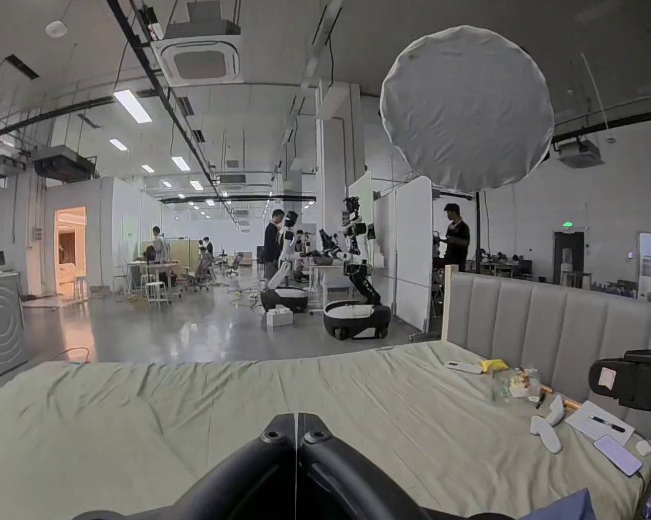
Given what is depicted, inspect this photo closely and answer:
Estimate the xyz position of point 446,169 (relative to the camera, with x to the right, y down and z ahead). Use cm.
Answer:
(62.3, -46.8, 136.2)

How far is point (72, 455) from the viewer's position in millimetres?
358

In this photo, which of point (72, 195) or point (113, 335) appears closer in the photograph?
point (113, 335)

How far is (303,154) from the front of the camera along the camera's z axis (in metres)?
7.568

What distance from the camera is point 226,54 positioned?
8.709 ft

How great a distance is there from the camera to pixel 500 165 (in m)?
1.217

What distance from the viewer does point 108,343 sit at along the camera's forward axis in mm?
2514

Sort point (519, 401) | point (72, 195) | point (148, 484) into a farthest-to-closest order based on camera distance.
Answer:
point (72, 195), point (519, 401), point (148, 484)

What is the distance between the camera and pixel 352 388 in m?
0.874

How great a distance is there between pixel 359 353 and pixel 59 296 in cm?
716.6

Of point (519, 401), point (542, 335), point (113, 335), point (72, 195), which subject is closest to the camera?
point (519, 401)

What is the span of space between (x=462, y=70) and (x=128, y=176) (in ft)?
26.781

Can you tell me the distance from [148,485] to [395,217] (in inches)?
152.44

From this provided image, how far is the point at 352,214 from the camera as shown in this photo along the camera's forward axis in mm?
3144

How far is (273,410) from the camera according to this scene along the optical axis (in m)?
0.715

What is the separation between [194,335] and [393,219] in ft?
9.850

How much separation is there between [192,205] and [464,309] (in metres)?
7.184

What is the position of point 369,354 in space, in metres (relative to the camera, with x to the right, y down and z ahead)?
(0.196, 0.407, 1.201)

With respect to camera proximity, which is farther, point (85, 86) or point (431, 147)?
point (85, 86)

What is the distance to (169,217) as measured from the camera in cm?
672.2

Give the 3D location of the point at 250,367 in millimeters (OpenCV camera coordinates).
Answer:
(-285, 414, 1022)

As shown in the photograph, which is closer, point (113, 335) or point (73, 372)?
point (73, 372)

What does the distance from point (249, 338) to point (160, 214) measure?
18.476 ft
